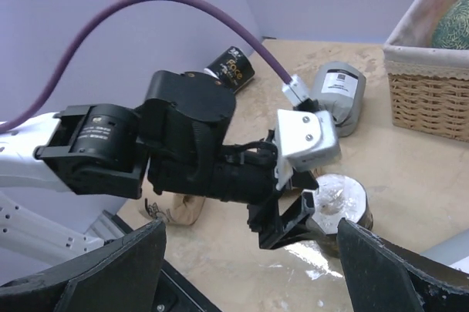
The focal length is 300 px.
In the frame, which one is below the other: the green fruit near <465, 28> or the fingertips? The fingertips.
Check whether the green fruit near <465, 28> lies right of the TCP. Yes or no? Yes.
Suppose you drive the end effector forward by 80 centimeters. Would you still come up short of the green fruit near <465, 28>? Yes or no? No.
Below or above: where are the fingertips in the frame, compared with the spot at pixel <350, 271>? Above.
